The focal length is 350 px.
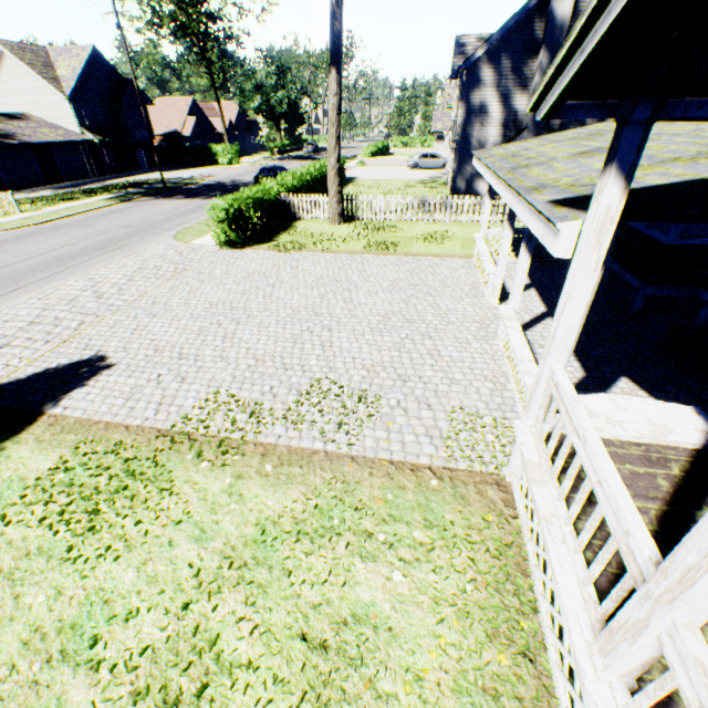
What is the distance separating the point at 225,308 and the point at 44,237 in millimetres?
13952

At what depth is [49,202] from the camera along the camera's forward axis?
82.2 ft

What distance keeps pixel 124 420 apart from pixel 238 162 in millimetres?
48566

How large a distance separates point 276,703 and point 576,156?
9.32 m

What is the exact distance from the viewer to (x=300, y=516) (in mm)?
4730

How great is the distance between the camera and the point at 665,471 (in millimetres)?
4020

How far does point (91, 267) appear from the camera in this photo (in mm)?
13281

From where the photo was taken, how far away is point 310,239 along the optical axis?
1602 cm

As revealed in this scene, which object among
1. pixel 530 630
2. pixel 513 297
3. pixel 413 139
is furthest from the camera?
pixel 413 139

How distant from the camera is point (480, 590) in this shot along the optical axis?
395 centimetres

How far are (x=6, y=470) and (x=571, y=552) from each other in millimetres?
7647

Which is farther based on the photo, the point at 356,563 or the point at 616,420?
the point at 616,420

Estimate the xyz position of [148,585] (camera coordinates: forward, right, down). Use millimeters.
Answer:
(4043, -2344, 2647)

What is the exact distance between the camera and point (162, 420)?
20.7ft

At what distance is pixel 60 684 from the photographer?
334 centimetres

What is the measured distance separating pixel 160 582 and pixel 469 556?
3591 millimetres

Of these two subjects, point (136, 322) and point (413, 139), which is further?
point (413, 139)

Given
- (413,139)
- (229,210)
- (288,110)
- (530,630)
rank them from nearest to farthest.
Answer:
(530,630)
(229,210)
(288,110)
(413,139)

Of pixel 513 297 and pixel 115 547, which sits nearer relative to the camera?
pixel 115 547

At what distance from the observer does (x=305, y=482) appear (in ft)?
16.9

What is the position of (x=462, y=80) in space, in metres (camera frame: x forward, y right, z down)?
(19.86, 6.11, -15.36)

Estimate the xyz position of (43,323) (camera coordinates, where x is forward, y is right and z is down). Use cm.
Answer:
(943, -827, -81)

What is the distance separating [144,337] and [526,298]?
10424 mm
